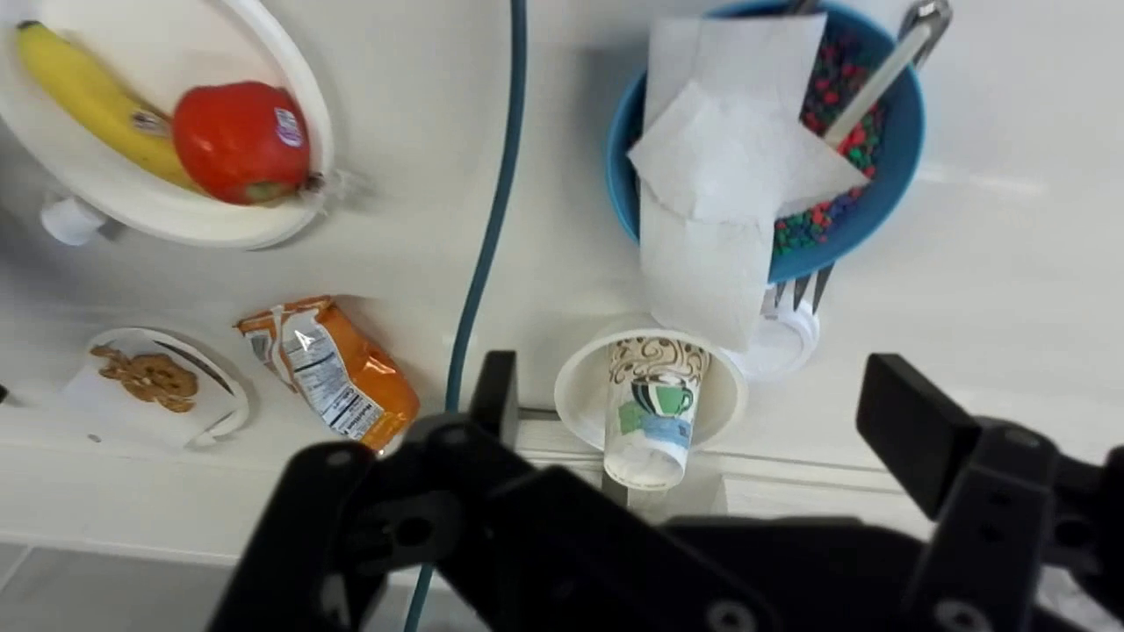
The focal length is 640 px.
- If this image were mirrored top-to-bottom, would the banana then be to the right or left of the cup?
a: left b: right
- a: left
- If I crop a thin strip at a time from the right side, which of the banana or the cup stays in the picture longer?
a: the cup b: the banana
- b: the banana
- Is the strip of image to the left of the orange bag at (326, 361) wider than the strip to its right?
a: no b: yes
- a: no
